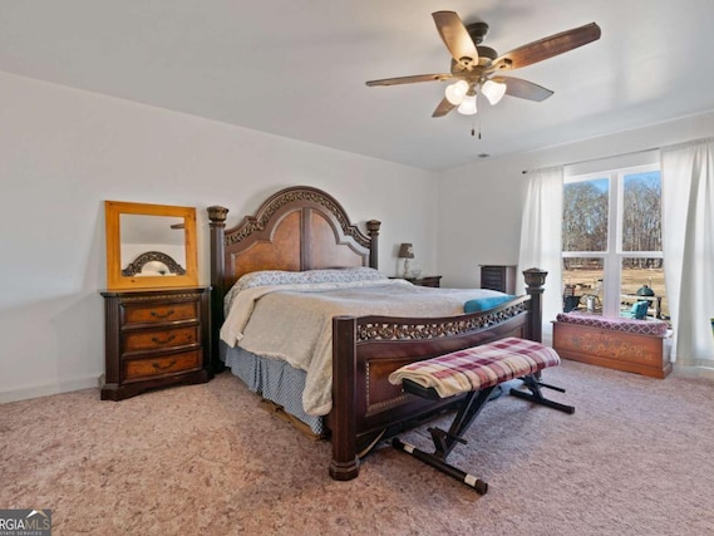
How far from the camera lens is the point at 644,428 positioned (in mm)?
2273

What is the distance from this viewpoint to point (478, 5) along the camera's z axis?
74.6 inches

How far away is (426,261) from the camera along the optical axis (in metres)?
5.69

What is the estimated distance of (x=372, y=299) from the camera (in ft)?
9.01

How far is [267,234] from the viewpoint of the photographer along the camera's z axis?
13.0 feet

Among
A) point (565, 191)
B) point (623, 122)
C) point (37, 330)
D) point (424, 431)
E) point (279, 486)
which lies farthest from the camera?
point (565, 191)

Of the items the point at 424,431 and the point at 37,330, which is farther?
the point at 37,330

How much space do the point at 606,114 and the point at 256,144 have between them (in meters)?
3.52

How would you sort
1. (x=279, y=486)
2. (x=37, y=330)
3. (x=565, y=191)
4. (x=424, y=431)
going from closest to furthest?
(x=279, y=486)
(x=424, y=431)
(x=37, y=330)
(x=565, y=191)

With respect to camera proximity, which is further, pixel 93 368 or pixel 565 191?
pixel 565 191

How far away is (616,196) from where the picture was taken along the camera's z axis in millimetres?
3946

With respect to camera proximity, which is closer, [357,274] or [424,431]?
[424,431]

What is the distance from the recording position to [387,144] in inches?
172

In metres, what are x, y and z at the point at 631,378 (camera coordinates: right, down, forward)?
(2.56, 1.03, 3.25)

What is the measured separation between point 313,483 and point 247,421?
901 mm

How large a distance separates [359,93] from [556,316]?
324cm

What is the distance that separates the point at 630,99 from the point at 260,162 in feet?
11.7

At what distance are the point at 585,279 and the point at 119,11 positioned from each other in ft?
15.9

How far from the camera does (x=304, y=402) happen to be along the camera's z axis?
1943mm

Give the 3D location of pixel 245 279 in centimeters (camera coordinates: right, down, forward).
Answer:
(-106, 11, 352)

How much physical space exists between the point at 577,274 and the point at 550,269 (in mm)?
335

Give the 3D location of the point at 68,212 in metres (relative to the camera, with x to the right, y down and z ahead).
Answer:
(-2.35, -0.45, 3.07)

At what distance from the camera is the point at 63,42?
7.85ft
